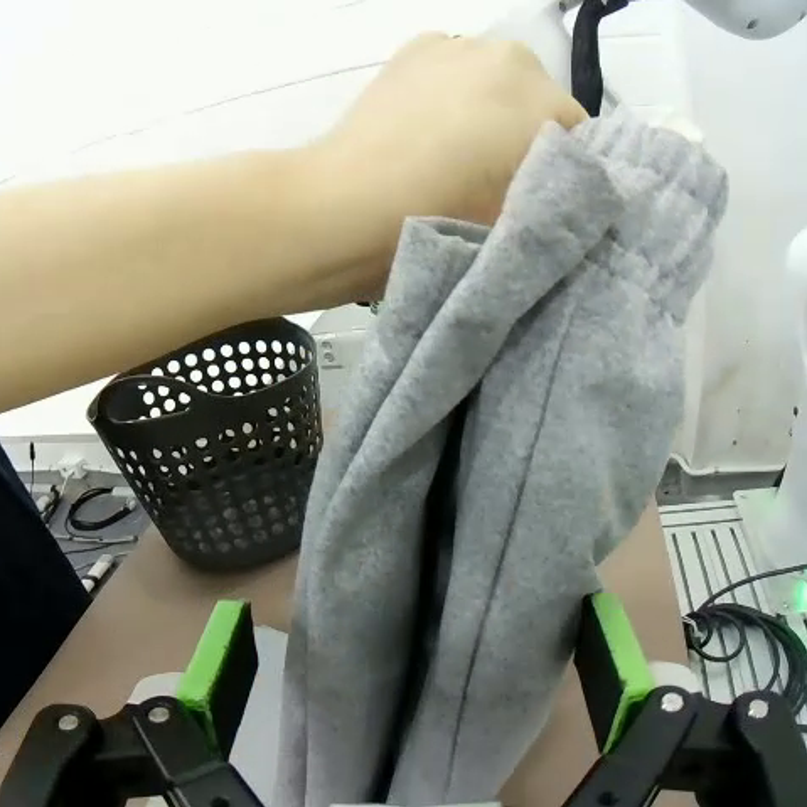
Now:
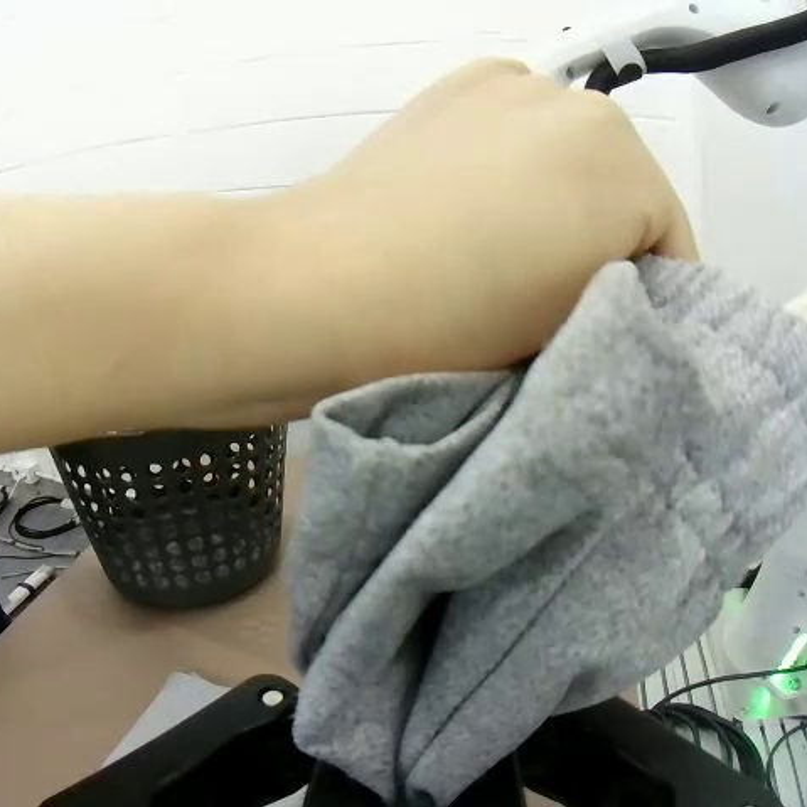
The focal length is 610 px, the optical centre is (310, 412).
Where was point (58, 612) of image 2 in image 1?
[133, 588]
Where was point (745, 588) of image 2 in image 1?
[775, 487]
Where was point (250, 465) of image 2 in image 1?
[289, 427]
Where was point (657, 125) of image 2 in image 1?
[638, 41]
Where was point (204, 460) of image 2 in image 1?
[246, 429]
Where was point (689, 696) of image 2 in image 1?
[733, 596]
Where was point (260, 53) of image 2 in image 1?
[237, 27]
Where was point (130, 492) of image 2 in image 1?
[182, 468]
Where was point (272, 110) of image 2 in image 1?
[258, 80]
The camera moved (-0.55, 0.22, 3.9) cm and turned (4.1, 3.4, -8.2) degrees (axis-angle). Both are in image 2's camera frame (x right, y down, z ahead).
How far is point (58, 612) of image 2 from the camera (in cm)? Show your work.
In image 1: (133, 588)
Lens distortion: too large to triangulate
Estimated depth ≈ 55.8 cm
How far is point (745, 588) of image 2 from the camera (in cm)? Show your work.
In image 1: (775, 487)
Lens distortion: too large to triangulate
Estimated depth ≈ 62.6 cm
